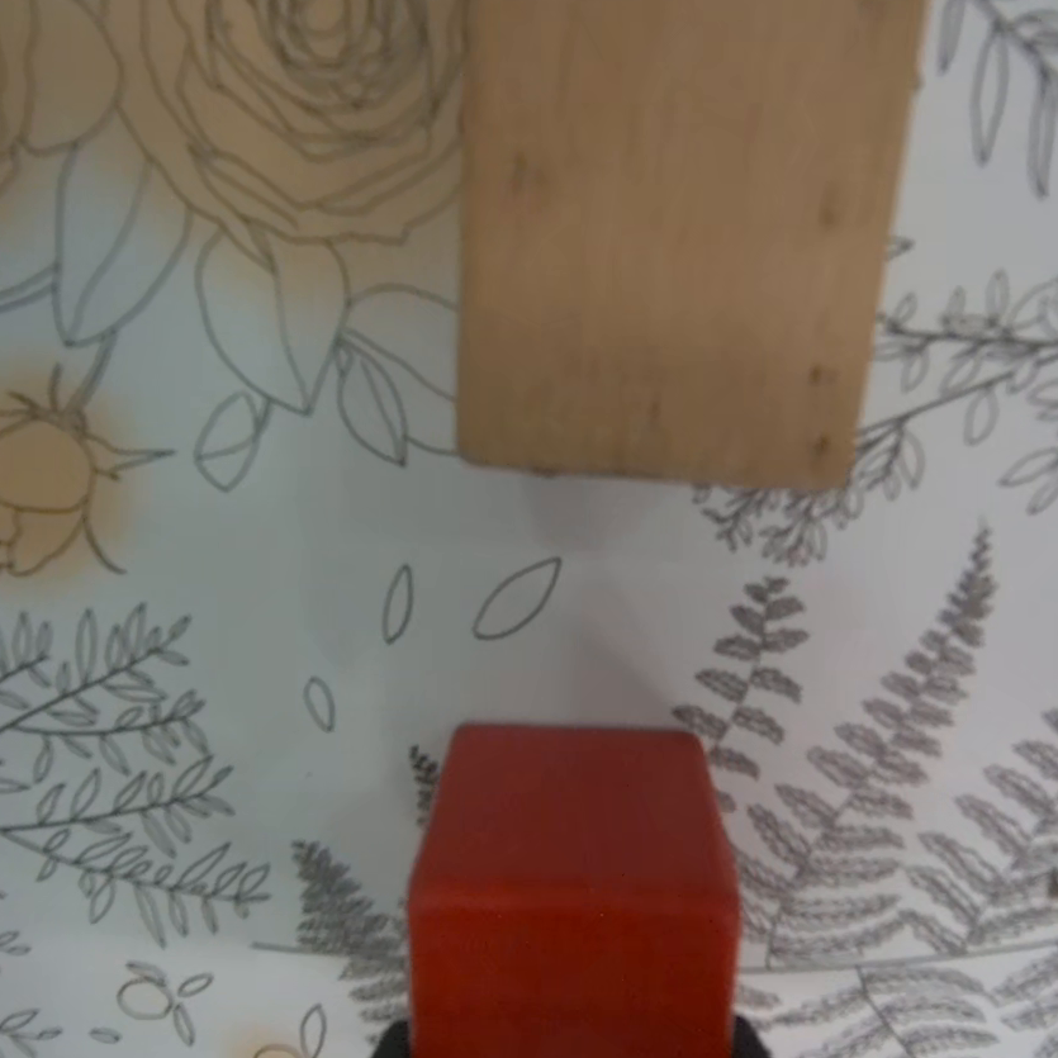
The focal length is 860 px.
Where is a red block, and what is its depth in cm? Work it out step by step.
Pixel: (570, 898)
Edge pixels: (412, 1032), (730, 1032)
Apparent size = 730 − 412 = 318 px
True size ≈ 2.9 cm
Distance = focal length × true size / apparent size = 860 × 2.9 / 318 = 7.8 cm
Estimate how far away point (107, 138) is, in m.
0.084
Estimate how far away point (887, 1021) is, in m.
0.111
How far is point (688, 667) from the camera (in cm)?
9.8
